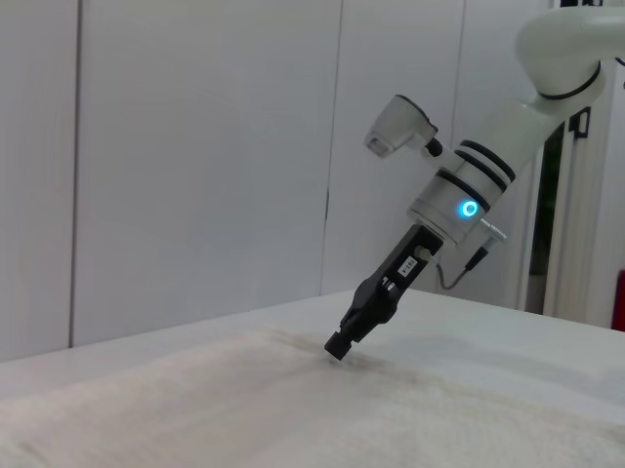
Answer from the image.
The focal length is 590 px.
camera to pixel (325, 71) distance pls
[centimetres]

around 81.7 centimetres

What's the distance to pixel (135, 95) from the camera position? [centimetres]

around 57.3 centimetres

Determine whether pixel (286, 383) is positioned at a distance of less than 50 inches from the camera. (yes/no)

yes

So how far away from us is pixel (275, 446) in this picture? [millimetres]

around 401 millimetres

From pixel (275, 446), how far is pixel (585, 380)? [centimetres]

around 33.9 centimetres

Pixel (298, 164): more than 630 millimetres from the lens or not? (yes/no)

yes

